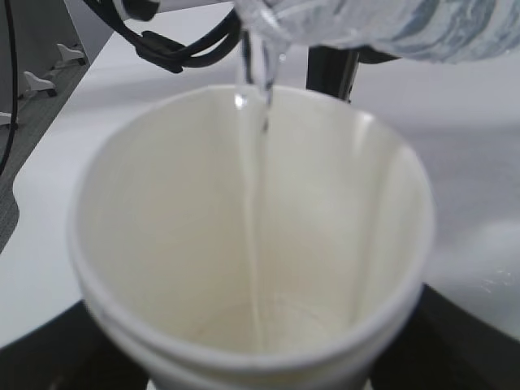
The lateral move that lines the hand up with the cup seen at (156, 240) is 3 centimetres to the left.
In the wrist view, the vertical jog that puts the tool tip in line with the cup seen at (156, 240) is 1 centimetre up.
